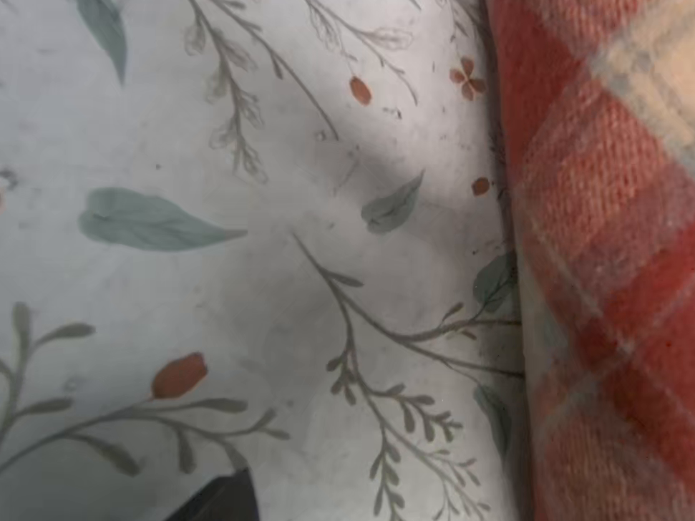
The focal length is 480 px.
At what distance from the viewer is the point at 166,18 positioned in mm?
128

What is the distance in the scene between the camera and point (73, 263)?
118 millimetres

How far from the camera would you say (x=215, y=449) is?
0.124 m

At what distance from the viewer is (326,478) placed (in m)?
0.132

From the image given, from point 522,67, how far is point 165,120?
9.3 cm

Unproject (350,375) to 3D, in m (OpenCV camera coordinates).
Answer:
(0.002, 0.029, 0.137)

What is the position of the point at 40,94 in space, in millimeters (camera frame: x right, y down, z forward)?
(-61, -33, 118)

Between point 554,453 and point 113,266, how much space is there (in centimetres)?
11.5

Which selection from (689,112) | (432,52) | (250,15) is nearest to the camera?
(689,112)

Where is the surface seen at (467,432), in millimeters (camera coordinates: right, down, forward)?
(38, 50, 148)

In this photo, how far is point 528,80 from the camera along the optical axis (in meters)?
0.126

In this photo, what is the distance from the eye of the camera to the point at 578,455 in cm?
11.8

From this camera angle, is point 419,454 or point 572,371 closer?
point 572,371

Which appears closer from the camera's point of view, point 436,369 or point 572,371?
point 572,371

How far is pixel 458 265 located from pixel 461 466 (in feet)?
0.188

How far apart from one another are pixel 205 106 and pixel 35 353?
5.9 cm

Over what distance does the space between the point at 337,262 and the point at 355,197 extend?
18 mm

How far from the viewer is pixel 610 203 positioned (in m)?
0.108

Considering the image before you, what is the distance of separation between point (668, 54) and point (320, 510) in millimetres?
138

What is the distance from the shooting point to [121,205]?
4.79 inches

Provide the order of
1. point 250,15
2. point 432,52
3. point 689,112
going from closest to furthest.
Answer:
point 689,112
point 250,15
point 432,52

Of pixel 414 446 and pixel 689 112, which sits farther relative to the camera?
pixel 414 446

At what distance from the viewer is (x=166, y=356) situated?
12.2 centimetres
